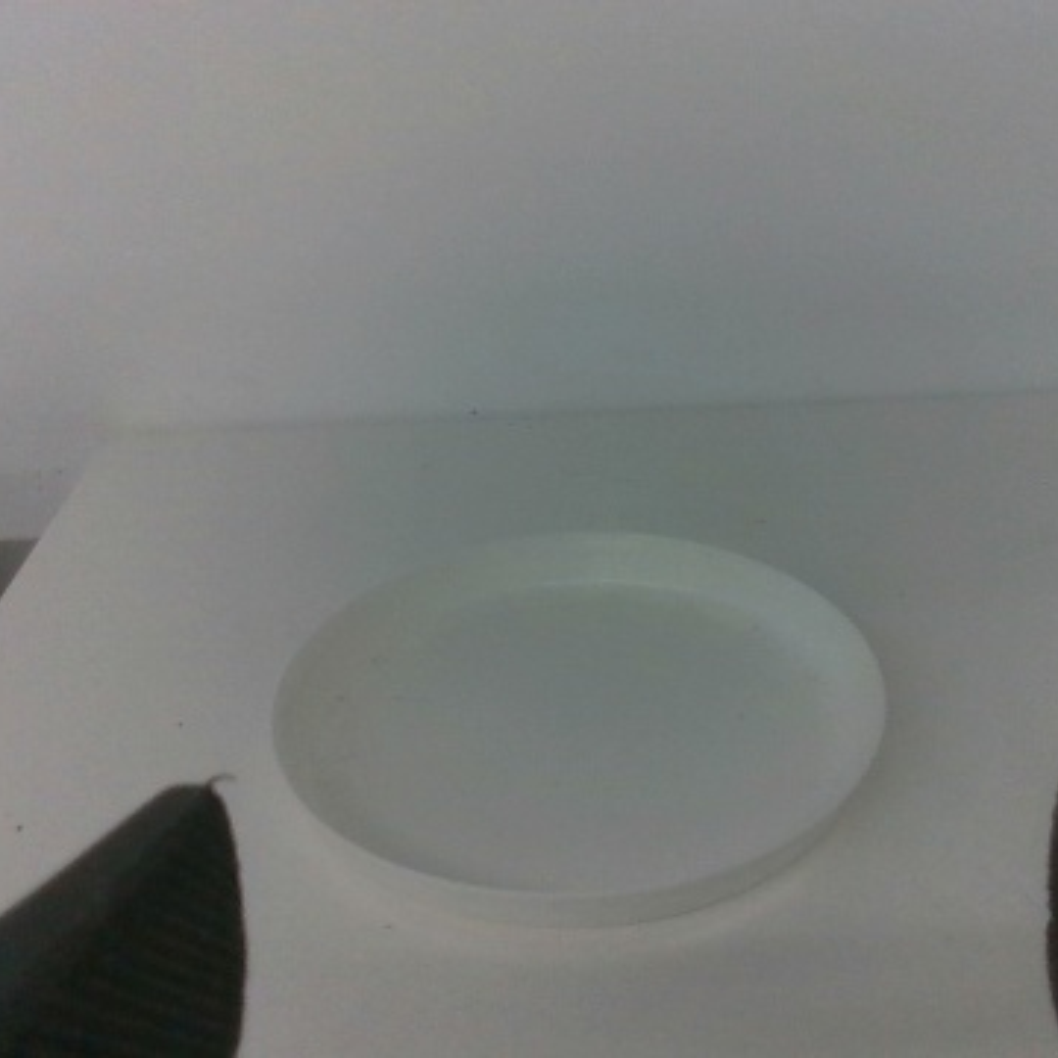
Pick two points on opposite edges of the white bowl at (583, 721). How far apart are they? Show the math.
True size ≈ 18.6 cm
Edge pixels: (274, 730), (883, 730)
Size in the image = 883 - 274 = 609 px
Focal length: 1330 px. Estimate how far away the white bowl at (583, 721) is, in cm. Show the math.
Distance = focal length * true size / size in the image = 1330 * 18.6 / 609 = 40.6 cm
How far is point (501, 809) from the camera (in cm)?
39.0
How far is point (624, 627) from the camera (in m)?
0.473
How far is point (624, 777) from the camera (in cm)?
40.0
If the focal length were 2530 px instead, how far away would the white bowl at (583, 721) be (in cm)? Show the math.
Distance = focal length * true size / size in the image = 2530 * 18.6 / 609 = 77.3 cm
